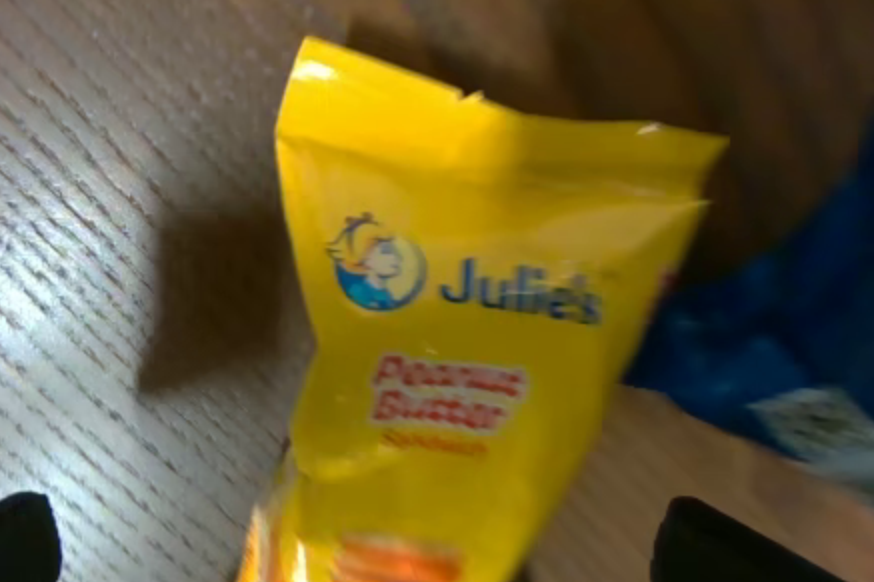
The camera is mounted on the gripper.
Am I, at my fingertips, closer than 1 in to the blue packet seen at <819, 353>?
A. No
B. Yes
A

